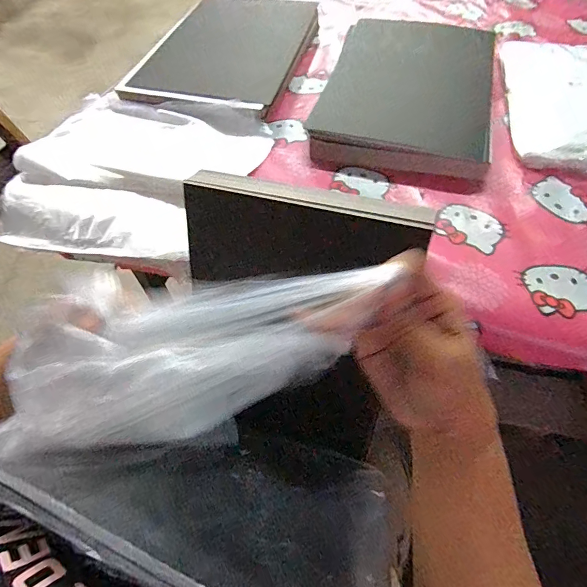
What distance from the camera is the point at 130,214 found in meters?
0.507

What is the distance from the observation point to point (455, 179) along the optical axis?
54.2cm

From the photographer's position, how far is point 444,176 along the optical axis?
54.5cm

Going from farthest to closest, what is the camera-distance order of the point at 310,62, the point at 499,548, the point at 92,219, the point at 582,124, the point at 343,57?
the point at 310,62
the point at 343,57
the point at 582,124
the point at 92,219
the point at 499,548

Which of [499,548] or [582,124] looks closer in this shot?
[499,548]

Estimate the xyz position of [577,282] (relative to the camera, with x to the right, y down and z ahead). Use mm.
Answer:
(320, -13, 441)

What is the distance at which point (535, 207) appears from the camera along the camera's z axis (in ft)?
1.659

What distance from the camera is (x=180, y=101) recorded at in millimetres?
619

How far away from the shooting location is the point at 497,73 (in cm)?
64.8

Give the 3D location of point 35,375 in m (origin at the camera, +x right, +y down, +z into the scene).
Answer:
(-0.172, 0.055, 0.259)

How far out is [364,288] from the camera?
0.227m

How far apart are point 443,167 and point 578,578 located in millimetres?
761

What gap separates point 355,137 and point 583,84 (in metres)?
0.376

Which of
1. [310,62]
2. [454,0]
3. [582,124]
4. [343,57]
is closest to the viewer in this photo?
[582,124]

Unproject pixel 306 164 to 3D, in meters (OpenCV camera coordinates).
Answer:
(0.019, -0.191, 0.570)

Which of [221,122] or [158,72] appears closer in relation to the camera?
[221,122]

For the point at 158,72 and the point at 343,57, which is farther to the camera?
the point at 158,72

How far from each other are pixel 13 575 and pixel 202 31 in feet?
2.939

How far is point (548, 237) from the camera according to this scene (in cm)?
47.5

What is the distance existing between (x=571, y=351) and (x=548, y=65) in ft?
1.720

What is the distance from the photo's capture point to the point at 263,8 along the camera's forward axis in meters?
0.783

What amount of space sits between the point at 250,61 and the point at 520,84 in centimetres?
52.4

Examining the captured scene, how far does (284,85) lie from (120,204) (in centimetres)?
38.2
